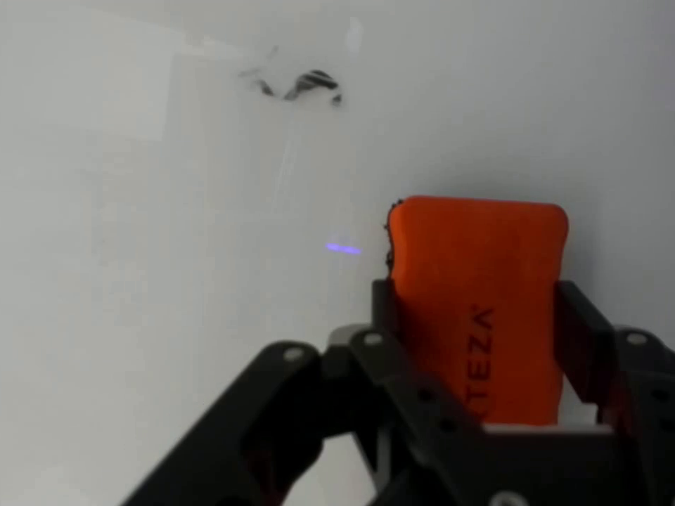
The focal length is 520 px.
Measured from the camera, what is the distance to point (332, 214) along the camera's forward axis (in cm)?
17.2

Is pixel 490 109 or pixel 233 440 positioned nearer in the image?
pixel 233 440

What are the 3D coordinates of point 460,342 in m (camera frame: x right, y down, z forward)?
(0.034, 0.025, 0.139)

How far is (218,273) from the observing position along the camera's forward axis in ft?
0.554

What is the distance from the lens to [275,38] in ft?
0.533

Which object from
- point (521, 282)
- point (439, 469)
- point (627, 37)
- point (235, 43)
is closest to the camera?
point (439, 469)

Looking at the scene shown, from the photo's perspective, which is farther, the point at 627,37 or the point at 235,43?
the point at 627,37

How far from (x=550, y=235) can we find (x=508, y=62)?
71 millimetres

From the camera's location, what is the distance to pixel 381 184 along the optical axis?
0.173 m

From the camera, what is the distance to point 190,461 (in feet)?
0.289

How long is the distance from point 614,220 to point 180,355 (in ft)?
0.539

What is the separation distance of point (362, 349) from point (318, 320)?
0.054 meters

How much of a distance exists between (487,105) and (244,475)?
5.63 inches

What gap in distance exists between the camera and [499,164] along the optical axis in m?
0.179

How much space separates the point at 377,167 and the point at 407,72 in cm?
3.3

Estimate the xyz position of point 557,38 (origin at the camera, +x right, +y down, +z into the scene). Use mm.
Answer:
(78, -76, 177)

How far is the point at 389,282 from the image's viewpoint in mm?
157

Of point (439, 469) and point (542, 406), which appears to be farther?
point (542, 406)

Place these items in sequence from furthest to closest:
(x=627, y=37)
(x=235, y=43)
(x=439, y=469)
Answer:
1. (x=627, y=37)
2. (x=235, y=43)
3. (x=439, y=469)

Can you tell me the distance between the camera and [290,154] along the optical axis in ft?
0.549

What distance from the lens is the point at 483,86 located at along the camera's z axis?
17.5 centimetres

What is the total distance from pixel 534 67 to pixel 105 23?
5.42 inches

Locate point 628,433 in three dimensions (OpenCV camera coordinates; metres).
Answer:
(0.050, 0.031, 0.086)
